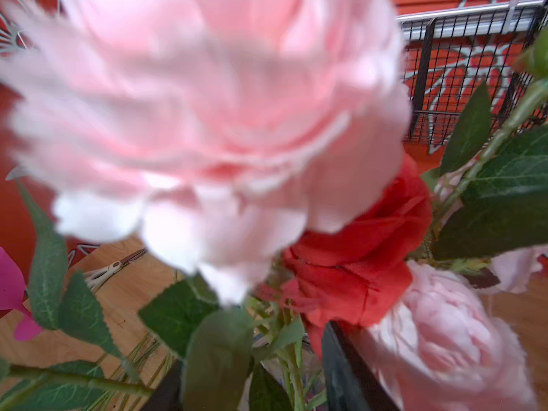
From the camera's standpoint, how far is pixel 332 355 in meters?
0.09

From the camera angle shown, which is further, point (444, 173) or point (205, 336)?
point (444, 173)

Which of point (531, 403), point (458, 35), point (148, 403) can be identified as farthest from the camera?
point (458, 35)

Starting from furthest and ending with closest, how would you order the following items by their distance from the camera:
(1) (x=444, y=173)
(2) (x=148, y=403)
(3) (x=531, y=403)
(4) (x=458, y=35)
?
(4) (x=458, y=35), (1) (x=444, y=173), (3) (x=531, y=403), (2) (x=148, y=403)

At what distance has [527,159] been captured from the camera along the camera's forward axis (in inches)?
4.37

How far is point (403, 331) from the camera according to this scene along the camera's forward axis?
8.7 centimetres

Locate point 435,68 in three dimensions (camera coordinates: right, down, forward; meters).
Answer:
(0.258, -0.207, 0.392)

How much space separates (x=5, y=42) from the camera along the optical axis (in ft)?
1.56

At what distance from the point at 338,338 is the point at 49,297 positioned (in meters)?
0.12

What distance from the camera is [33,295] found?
11.1 centimetres

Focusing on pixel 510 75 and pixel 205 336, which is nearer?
pixel 205 336

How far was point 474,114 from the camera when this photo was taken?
11.6 centimetres

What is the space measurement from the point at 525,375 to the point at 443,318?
0.03 m

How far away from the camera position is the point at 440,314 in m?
0.09

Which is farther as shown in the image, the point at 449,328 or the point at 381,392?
the point at 449,328

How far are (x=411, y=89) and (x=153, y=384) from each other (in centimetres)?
63.4

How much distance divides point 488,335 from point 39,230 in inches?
7.23

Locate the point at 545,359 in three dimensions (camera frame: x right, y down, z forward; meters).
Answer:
(0.386, 0.203, 0.372)

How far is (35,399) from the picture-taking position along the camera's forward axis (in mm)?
120

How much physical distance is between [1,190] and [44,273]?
65.4 centimetres

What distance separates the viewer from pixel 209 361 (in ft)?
0.23

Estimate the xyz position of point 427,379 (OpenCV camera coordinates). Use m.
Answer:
(0.048, 0.051, 0.082)

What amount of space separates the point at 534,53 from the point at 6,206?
2.758 ft
